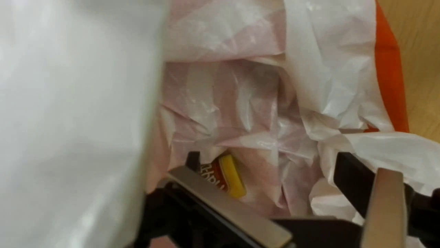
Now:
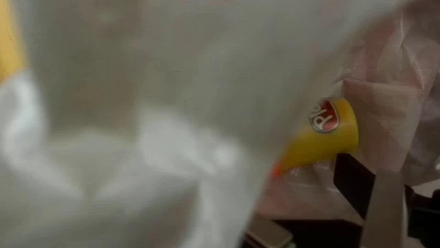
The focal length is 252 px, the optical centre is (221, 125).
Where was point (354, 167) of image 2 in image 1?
on the gripper
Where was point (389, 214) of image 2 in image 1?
on the gripper
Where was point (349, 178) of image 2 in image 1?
on the gripper
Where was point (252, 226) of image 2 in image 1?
on the gripper
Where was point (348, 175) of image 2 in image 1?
on the gripper
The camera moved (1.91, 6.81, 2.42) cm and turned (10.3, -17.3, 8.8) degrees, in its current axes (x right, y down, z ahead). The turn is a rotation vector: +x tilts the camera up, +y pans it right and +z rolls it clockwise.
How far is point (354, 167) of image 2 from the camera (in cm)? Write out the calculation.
Match in image 1: it moves with the camera, so can't triangulate
Depth by eye ≈ 12.5 cm
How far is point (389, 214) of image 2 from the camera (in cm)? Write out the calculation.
Match in image 1: it moves with the camera, so can't triangulate
Depth by eye ≈ 8.1 cm
